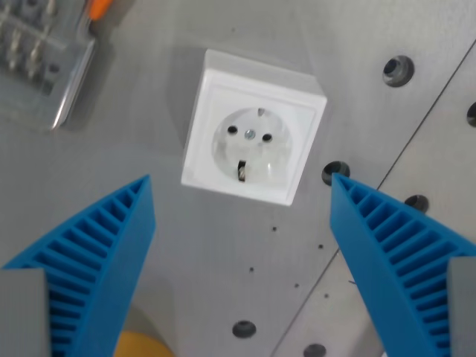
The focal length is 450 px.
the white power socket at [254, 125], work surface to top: 2 inches
